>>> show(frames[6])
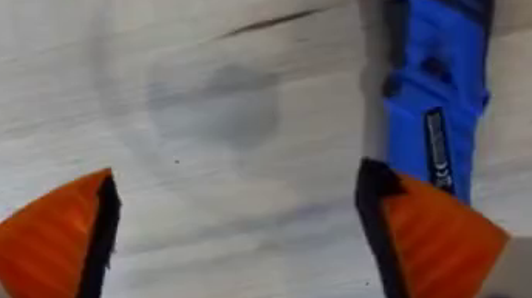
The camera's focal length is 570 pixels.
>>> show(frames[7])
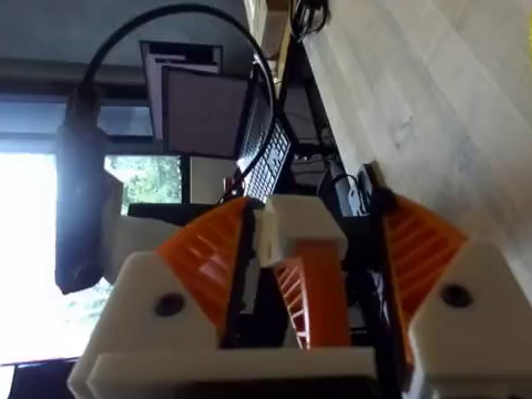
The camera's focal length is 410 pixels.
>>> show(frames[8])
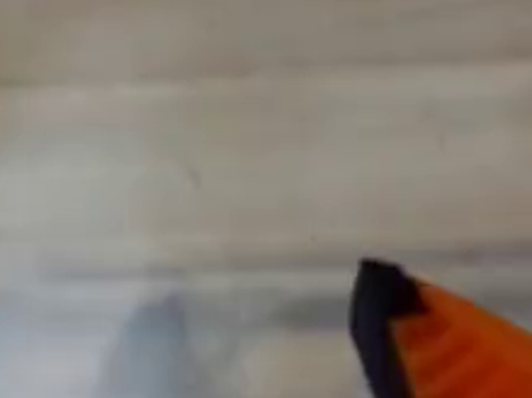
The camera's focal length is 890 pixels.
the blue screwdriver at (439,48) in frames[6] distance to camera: 0.302 m
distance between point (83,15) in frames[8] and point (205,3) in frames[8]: 0.057 m
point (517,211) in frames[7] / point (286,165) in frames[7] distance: 0.741 m
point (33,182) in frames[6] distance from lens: 0.335 m
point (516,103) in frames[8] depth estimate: 0.411 m
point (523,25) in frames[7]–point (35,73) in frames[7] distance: 3.227 m
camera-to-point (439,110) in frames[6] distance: 0.306 m
